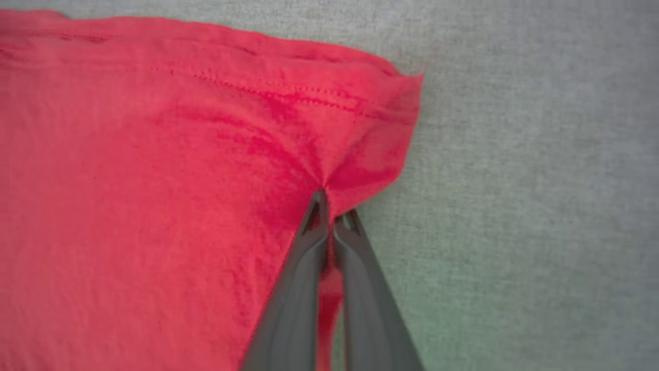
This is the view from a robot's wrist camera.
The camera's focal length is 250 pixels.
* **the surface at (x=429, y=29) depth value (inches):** 4
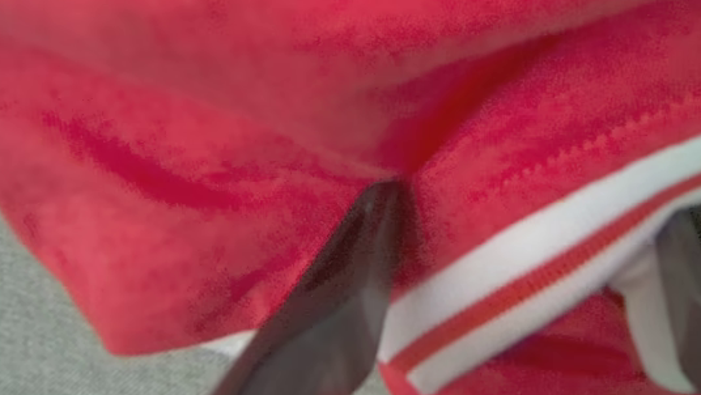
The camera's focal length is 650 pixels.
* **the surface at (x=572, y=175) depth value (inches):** 3
